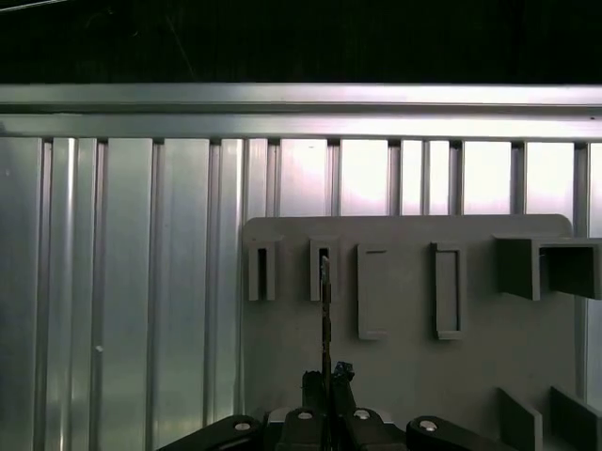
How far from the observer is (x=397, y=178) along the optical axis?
24.4 centimetres

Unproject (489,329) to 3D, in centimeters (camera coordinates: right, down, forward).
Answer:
(12.1, 6.3, 23.5)

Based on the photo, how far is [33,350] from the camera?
25.6cm

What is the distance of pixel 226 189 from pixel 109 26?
3.694 feet

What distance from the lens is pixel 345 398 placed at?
0.432 feet

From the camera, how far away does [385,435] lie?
0.104m

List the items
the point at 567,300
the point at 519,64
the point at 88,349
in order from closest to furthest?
1. the point at 567,300
2. the point at 88,349
3. the point at 519,64

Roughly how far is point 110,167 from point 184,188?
5.4 centimetres

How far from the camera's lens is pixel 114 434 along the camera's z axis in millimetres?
254

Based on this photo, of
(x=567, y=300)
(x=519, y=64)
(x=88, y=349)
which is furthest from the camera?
(x=519, y=64)

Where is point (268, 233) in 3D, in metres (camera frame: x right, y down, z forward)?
(-0.020, 0.002, 0.241)

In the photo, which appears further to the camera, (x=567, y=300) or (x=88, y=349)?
(x=88, y=349)

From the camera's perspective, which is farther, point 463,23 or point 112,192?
point 463,23

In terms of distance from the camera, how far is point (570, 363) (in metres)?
0.232

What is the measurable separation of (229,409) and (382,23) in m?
1.097

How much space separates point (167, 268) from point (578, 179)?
276 millimetres

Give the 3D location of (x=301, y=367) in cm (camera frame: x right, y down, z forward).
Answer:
(0.1, 8.9, 24.1)

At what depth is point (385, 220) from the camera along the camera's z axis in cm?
23.8

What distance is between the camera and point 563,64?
3.331 ft

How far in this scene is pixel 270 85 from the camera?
248 millimetres

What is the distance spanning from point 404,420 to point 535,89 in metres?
0.230

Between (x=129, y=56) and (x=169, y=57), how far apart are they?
0.397 feet

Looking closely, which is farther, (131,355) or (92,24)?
(92,24)
